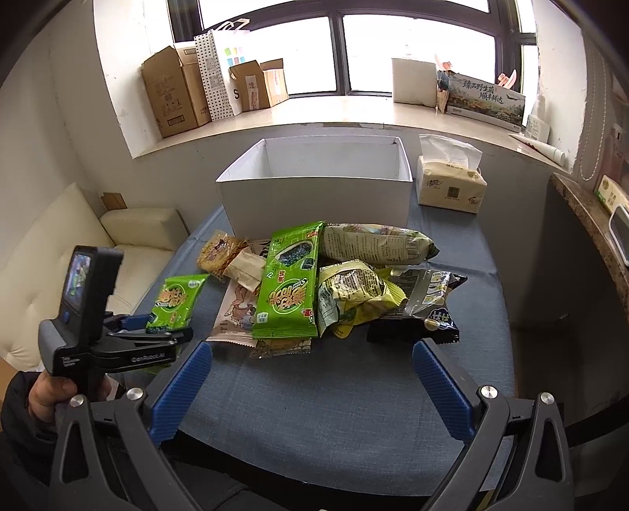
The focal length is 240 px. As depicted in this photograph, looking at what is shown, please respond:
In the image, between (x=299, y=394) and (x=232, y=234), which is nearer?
(x=299, y=394)

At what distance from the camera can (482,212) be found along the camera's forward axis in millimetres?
506

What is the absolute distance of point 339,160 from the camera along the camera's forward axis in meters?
0.467

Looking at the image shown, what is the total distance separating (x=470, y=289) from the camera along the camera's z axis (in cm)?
29.0

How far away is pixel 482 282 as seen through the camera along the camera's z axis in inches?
11.58

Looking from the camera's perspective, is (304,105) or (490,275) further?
(304,105)

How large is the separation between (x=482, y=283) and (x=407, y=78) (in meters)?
0.740

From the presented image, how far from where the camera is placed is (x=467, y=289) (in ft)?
0.957

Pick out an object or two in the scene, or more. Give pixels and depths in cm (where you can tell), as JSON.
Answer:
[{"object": "tissue pack", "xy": [448, 185], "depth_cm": 37.9}, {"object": "longer green seaweed packet", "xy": [289, 291], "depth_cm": 26.2}, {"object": "stone counter", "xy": [590, 220]}, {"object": "open white box", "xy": [315, 201], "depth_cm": 33.4}]

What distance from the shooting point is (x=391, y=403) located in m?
0.215

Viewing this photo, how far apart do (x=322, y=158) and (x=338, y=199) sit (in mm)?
207

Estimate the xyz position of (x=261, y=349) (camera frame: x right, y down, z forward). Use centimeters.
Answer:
(-5.5, 8.7, 25.9)

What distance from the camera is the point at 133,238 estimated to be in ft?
3.033

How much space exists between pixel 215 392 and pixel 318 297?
0.165m

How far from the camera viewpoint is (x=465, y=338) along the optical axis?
24.7 cm

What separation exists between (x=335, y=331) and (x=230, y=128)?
0.644m

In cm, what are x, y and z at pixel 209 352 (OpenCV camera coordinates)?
(-4.9, 4.0, 10.7)

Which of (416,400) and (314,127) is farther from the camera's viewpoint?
(314,127)
